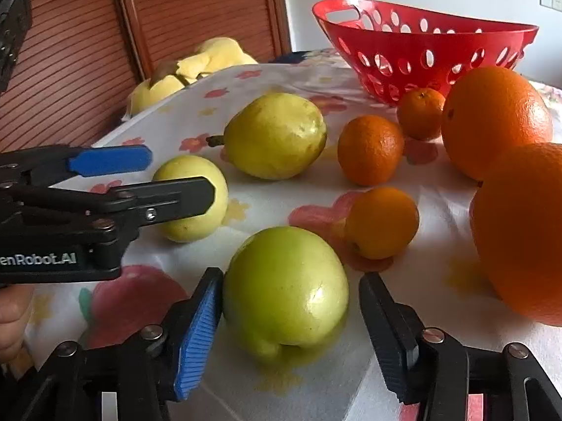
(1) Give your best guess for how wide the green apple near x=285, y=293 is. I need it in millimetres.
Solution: Around 47mm, I'd say.
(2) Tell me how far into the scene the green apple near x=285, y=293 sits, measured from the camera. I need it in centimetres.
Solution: Roughly 9.5cm from the viewpoint.
